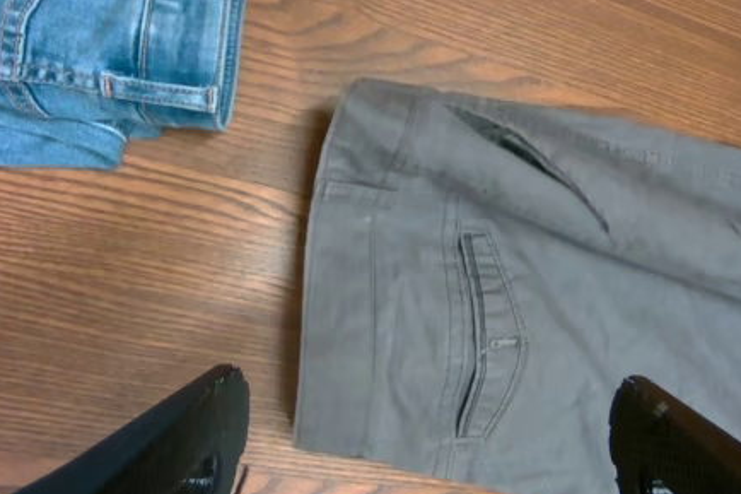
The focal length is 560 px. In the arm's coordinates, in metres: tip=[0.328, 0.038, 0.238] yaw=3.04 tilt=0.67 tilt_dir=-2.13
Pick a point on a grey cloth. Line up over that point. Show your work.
Grey cloth: pixel (559, 250)
Going straight down, the gripper lands at: (292, 310)
Offset right in the image ≈ 0.170 m
Offset up in the image ≈ 0.038 m
Image right, in the arm's axes = (cos(yaw), sin(yaw)) = (cos(3.04), sin(3.04)) = (-0.995, 0.101)
Image up, in the arm's axes = (-sin(yaw), cos(yaw)) = (-0.101, -0.995)
Move = offset right × image right + offset up × image up = 0.170 × (-0.995, 0.101) + 0.038 × (-0.101, -0.995) = (-0.173, -0.021) m
New position = tip + move = (0.328, 0.038) + (-0.173, -0.021) = (0.155, 0.017) m
Length of the move = √((-0.173)² + (-0.021)²) = 0.174 m
Already lined up (within 0.02 m)? 0.174 ≥ 0.02, so no
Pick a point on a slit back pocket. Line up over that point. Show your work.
Slit back pocket: pixel (497, 342)
Going straight down, the gripper lands at: (292, 310)
Offset right in the image ≈ 0.122 m
Offset up in the image ≈ -0.020 m
Image right, in the arm's axes = (cos(yaw), sin(yaw)) = (cos(3.04), sin(3.04)) = (-0.995, 0.101)
Image up, in the arm's axes = (-sin(yaw), cos(yaw)) = (-0.101, -0.995)
Move = offset right × image right + offset up × image up = 0.122 × (-0.995, 0.101) + (-0.020) × (-0.101, -0.995) = (-0.119, 0.032) m
New position = tip + move = (0.328, 0.038) + (-0.119, 0.032) = (0.209, 0.070) m
Length of the move = √((-0.119)² + 0.032²) = 0.123 m
Already lined up (within 0.02 m)? 0.123 ≥ 0.02, so no
